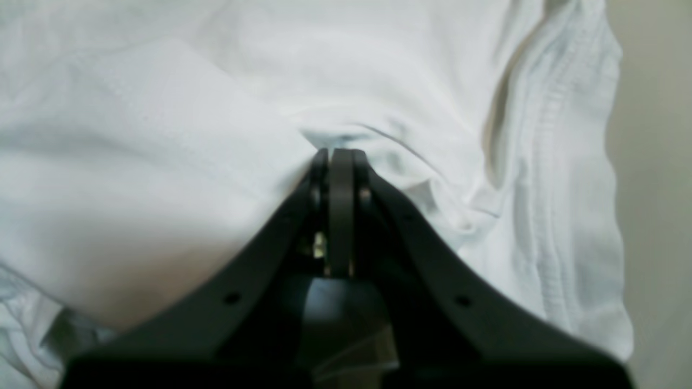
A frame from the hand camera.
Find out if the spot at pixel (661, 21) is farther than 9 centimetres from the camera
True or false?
true
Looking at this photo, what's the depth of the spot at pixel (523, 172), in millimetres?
135
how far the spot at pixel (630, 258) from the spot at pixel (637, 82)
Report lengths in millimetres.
91
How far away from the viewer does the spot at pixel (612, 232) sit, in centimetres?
14.0
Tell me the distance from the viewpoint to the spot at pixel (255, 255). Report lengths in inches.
2.8
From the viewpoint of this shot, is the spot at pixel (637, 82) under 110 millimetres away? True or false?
false
